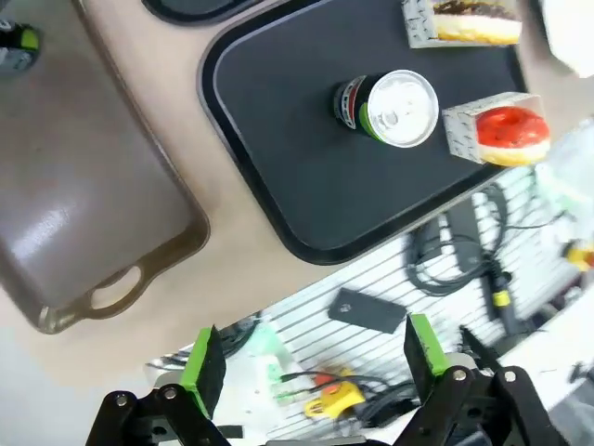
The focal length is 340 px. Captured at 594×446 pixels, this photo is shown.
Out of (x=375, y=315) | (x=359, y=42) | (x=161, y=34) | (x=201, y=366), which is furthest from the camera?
(x=375, y=315)

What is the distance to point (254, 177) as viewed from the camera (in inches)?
12.70

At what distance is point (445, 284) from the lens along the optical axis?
0.603 meters

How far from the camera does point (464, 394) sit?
0.270 feet

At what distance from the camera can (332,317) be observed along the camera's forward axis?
0.579 meters

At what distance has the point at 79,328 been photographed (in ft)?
1.188

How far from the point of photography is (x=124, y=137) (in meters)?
0.290

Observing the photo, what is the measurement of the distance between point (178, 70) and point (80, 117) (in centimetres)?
11.1

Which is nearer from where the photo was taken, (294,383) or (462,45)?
(462,45)

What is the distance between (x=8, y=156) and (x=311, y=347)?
22.66 inches

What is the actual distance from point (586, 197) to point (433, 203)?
550mm

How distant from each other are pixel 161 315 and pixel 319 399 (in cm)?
41.0

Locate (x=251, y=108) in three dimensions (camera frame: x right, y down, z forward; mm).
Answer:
(-42, -112, 301)

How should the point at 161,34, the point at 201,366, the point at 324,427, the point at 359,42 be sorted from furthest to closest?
1. the point at 324,427
2. the point at 359,42
3. the point at 161,34
4. the point at 201,366

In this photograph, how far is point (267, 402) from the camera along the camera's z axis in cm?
52.8

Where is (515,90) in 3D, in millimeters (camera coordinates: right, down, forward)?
(265, -166, 324)

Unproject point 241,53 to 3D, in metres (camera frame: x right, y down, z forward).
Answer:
(-0.051, -0.161, 0.280)

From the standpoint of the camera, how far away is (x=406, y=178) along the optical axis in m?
0.352

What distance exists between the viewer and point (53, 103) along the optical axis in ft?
0.858

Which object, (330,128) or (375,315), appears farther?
(375,315)

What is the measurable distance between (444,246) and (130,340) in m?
0.526

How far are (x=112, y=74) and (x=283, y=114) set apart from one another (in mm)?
173

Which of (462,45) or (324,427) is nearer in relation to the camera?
(462,45)
